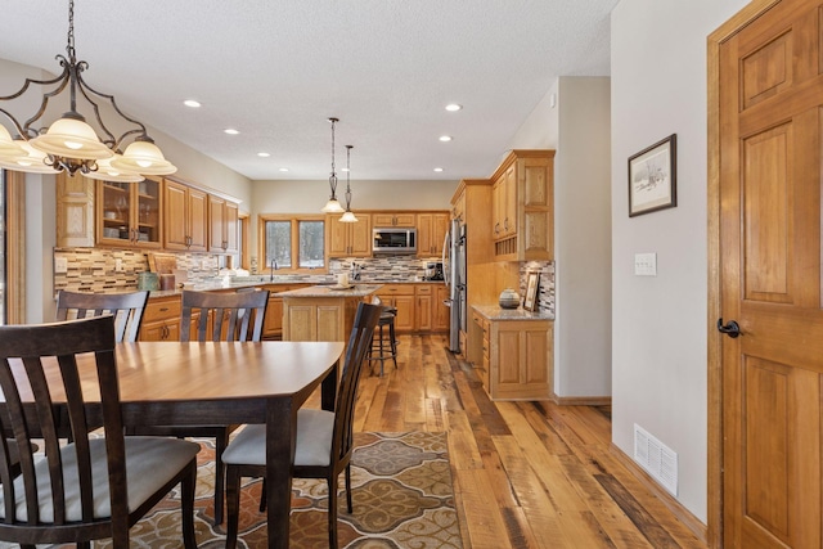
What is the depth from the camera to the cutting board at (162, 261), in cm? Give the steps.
Edge pixels: (148, 263), (177, 263)
Physical size across the view ≈ 33.3 cm
Apparent size = 177 − 148 = 29 px
Focal length ≈ 410 px
Distance = focal length × physical size / apparent size = 410 × 33.3 / 29 = 470.8 cm
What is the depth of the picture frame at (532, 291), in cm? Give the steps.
Edge pixels: (534, 271), (529, 311)
Physical size across the view ≈ 39.0 cm
Apparent size = √((534 − 529)² + (311 − 271)²) = 40 px
Distance = focal length × physical size / apparent size = 410 × 39.0 / 40 = 399.8 cm
